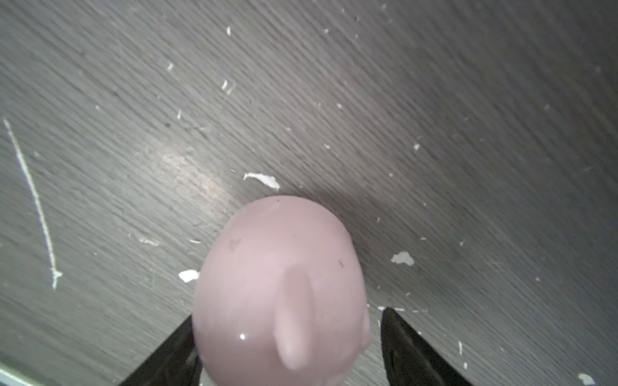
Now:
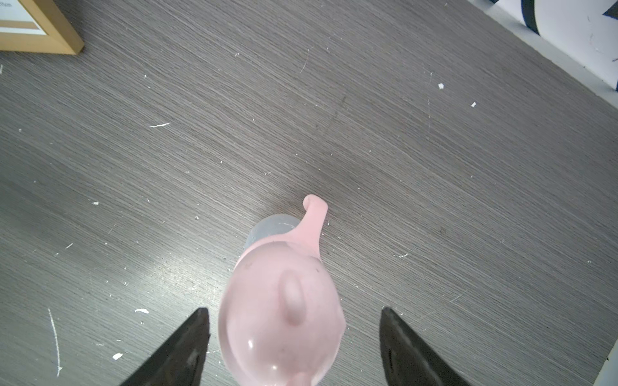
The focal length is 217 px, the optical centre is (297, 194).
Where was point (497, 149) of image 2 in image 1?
out of view
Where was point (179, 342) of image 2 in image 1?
on the gripper
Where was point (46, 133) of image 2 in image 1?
out of view
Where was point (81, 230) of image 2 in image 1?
out of view
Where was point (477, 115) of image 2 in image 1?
out of view
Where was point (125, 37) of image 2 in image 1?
out of view
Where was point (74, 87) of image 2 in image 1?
out of view
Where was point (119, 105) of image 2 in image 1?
out of view
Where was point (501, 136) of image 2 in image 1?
out of view
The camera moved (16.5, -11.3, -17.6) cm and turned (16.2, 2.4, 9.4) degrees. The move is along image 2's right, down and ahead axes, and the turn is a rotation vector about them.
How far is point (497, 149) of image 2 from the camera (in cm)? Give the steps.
In image 1: out of view, so can't triangulate
Depth by eye ~ 28.6 cm
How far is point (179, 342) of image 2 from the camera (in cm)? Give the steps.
In image 1: it moves with the camera, so can't triangulate
Depth by eye ~ 7.3 cm
